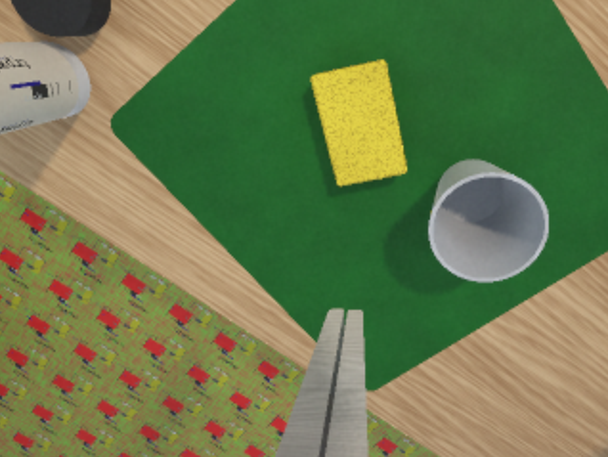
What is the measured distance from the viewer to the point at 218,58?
373 millimetres

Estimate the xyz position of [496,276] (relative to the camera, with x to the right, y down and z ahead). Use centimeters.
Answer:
(14.2, 3.4, 31.8)

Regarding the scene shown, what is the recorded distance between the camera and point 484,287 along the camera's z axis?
0.408 metres

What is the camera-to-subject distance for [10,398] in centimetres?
177.2

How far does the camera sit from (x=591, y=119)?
0.330m

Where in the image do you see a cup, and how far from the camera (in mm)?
(486, 222), 372 mm

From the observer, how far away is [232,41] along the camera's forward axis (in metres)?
0.365

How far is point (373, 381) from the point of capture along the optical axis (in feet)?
1.555

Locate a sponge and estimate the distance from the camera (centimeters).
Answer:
(360,123), 34.2 centimeters

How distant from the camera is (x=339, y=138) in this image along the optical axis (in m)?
0.350

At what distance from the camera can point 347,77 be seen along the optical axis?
33.0 cm
